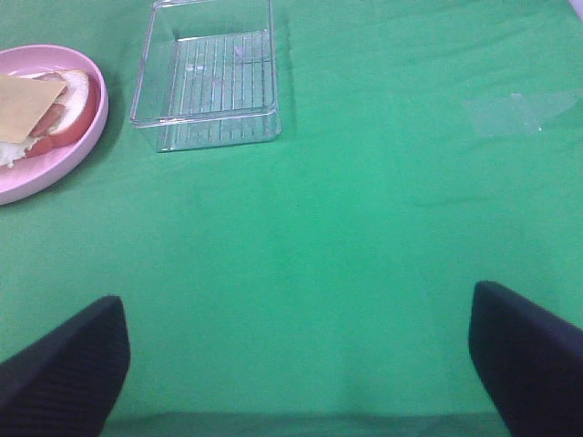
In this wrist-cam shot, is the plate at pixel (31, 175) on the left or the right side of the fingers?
Left.
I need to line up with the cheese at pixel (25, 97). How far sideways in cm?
Left 25.3 cm.
